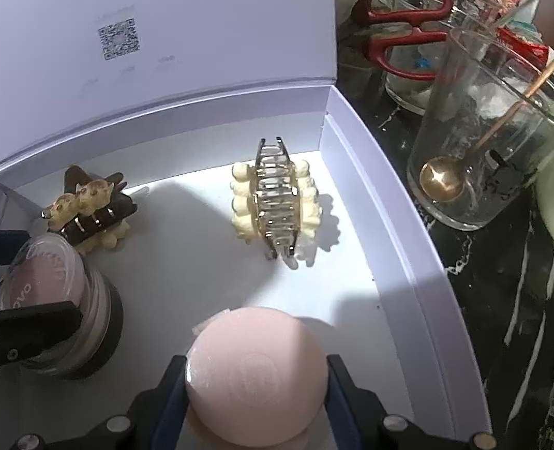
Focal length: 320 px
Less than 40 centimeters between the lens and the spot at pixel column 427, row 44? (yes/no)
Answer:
yes
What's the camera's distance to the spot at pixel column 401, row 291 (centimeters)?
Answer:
About 14.0 centimeters from the camera.
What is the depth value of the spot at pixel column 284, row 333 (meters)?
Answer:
It's roughly 0.104 meters from the lens.
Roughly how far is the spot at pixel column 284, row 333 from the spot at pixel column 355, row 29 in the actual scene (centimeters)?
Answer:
Around 21.1 centimeters, point to point.
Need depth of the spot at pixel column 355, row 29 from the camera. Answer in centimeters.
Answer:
Around 19.6 centimeters.
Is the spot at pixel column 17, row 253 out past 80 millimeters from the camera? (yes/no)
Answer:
yes
